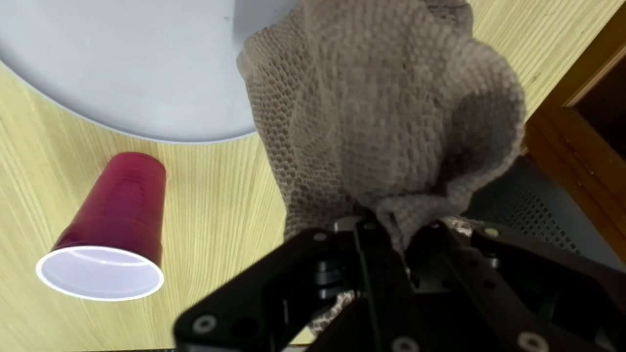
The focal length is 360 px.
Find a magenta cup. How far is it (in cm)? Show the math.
Position in the image: (117, 210)
Opposite edges: (80, 207), (160, 263)
Size in pixels = √((160 − 80)² + (263 − 207)²) = 98 px
True size ≈ 8.6 cm
Distance = focal length × true size / size in pixels = 360 × 8.6 / 98 = 31.6 cm
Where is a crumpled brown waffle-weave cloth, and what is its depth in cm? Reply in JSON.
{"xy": [387, 97], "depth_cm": 13.1}
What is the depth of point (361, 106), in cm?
13.2
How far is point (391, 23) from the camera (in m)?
0.126
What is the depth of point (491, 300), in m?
0.082
